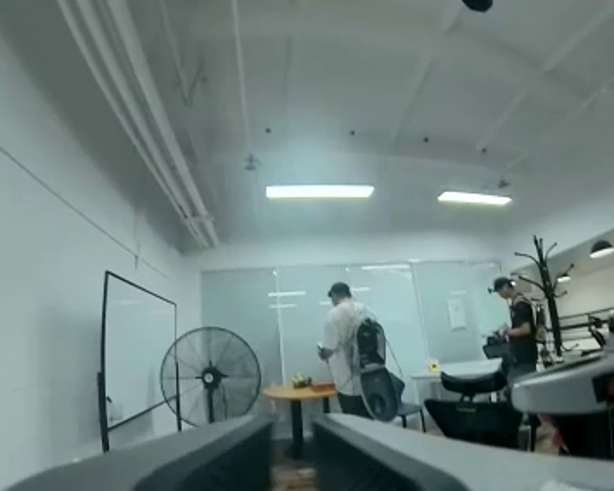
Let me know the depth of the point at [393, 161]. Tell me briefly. 3.40 m from the camera.
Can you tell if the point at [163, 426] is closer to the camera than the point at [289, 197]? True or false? true
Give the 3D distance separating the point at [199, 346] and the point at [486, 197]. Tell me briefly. I get 3.70 m.
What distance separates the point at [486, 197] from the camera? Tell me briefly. I'd say 3.10 m.
